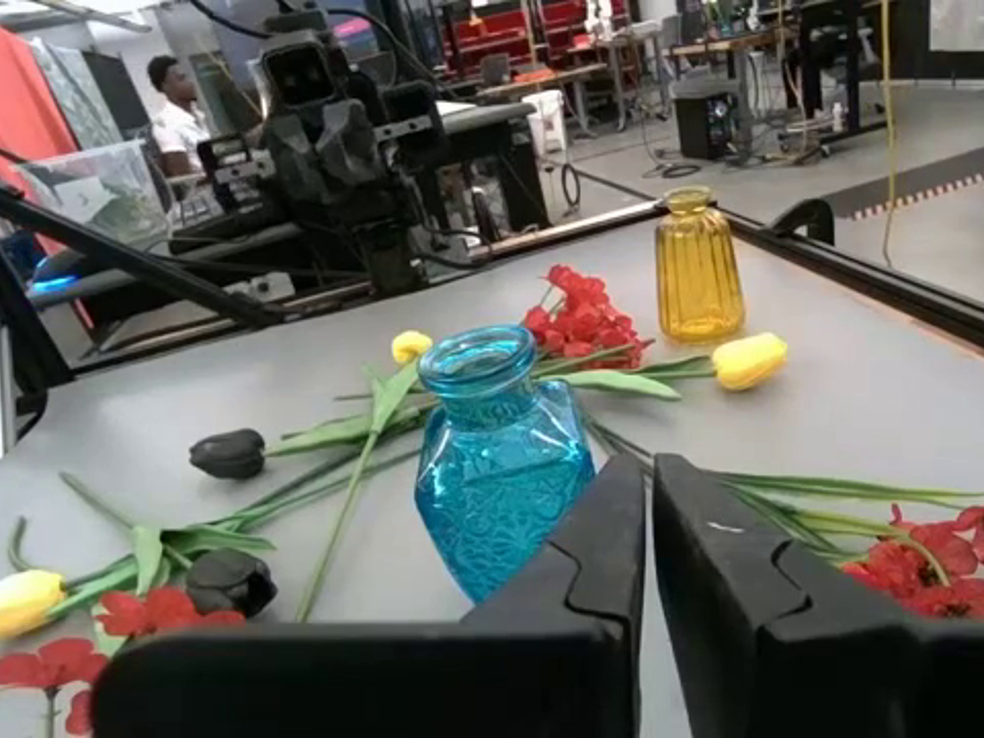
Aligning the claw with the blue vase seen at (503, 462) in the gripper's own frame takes 0.04 metres to the left and 0.06 metres down.
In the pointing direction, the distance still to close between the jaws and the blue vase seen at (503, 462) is 0.12 metres.
